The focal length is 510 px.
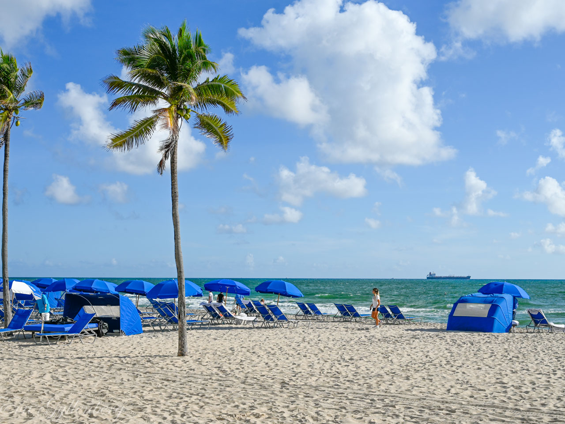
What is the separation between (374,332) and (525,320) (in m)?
11.2

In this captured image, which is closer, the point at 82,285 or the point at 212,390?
the point at 212,390

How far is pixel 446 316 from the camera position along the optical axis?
24832mm

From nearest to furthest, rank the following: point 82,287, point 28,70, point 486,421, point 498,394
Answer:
point 486,421
point 498,394
point 28,70
point 82,287

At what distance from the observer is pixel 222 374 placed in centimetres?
797

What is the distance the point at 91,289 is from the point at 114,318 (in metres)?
7.75

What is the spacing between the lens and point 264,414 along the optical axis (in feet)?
18.4

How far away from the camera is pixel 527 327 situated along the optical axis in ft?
54.0

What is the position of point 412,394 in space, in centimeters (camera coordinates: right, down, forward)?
(168, 236, 656)

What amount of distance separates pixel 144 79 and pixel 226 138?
2.05 meters

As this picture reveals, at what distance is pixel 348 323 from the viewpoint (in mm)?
17822

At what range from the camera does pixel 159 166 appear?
11.1 metres

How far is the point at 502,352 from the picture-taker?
34.2ft

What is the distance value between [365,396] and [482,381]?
82.3 inches

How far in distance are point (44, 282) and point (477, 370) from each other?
22.4 m

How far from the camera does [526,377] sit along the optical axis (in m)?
7.64

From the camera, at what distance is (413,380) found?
7.44 meters

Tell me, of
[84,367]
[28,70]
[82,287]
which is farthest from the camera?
[82,287]

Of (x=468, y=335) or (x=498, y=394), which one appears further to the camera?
(x=468, y=335)

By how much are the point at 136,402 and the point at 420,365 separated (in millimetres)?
4925

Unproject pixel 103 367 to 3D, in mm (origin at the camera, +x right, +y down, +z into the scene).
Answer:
(-2962, 2583, 8491)

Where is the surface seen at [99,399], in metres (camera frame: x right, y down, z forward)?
(-2.25, 2.30, 6.30)

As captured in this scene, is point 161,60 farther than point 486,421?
Yes
